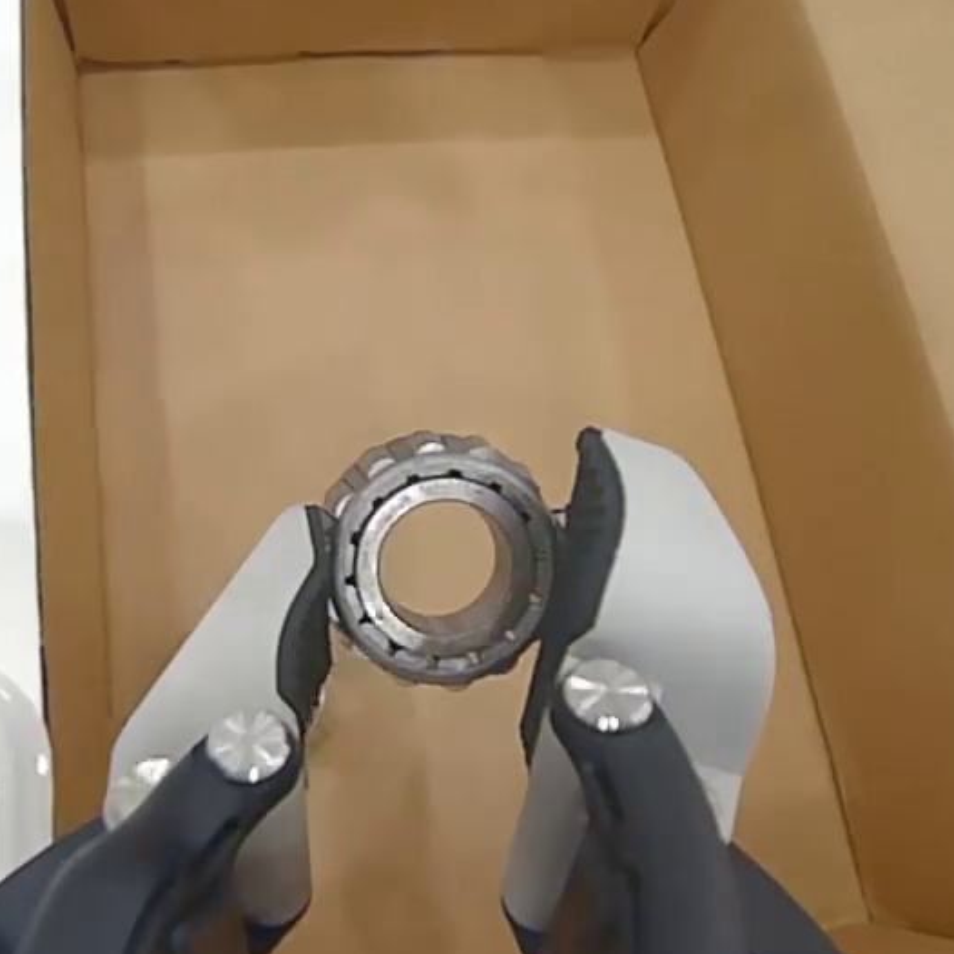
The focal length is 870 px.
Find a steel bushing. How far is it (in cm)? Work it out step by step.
Position in the image: (430, 467)
Edges: (441, 434), (441, 684)
Size in pixels = 684 - 434 = 250 px
Real size ≈ 3.5 cm
Depth = focal length · real size / size in pixels = 870 · 3.5 / 250 = 12.2 cm
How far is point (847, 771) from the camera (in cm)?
23.1
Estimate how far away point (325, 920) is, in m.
0.216
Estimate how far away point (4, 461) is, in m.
0.247
